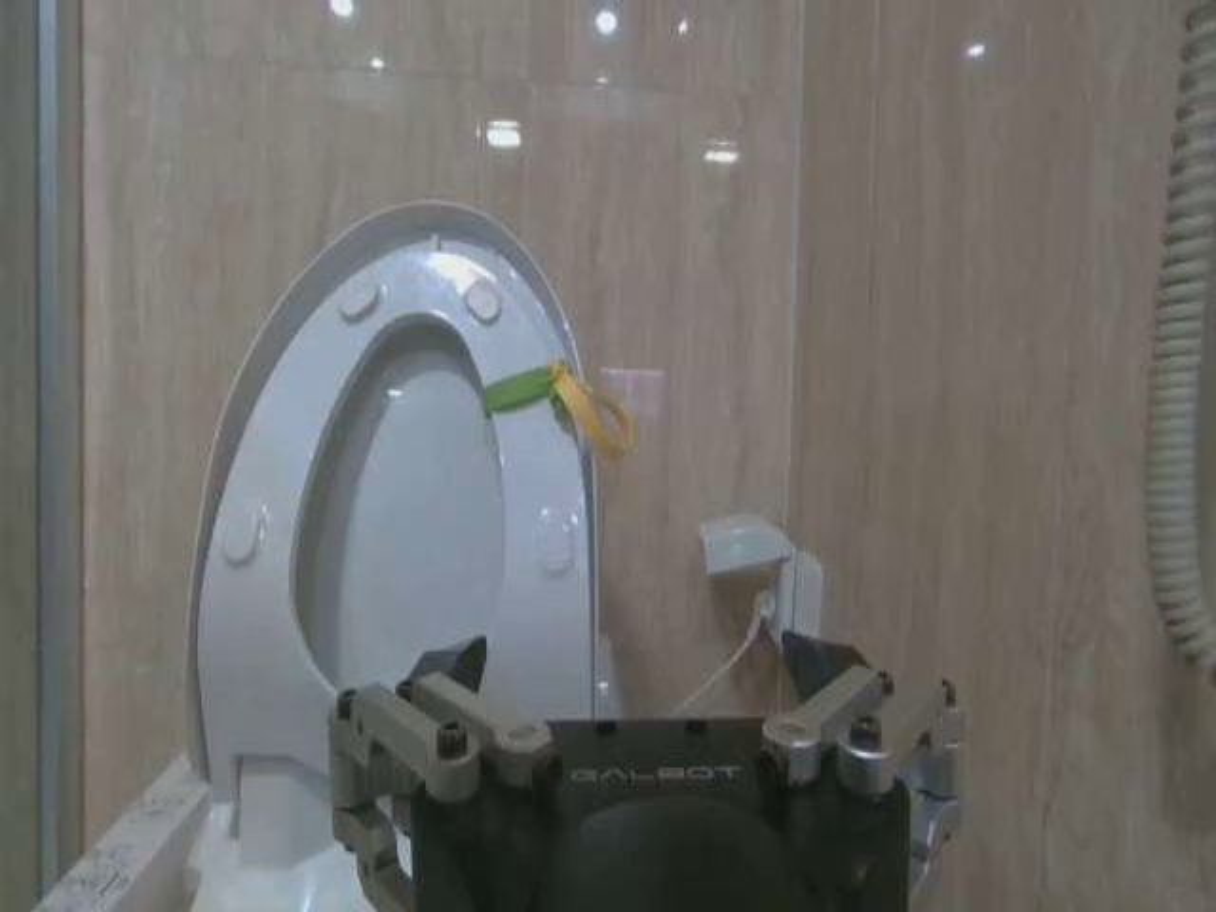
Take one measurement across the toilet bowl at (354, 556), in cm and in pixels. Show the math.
Physical size ~ 37.8 cm
Edge pixels: (197, 558), (594, 554)
Size in the image = sqrt((594 - 197)**2 + (558 - 554)**2) = 397 px
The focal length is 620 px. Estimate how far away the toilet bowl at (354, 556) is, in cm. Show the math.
Depth = focal length * physical size / size in the image = 620 * 37.8 / 397 = 59.0 cm
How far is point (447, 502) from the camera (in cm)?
65.0
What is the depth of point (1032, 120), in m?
0.42
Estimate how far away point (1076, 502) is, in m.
0.38
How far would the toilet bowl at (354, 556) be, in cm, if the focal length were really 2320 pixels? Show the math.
Depth = focal length * physical size / size in the image = 2320 * 37.8 / 397 = 220.9 cm
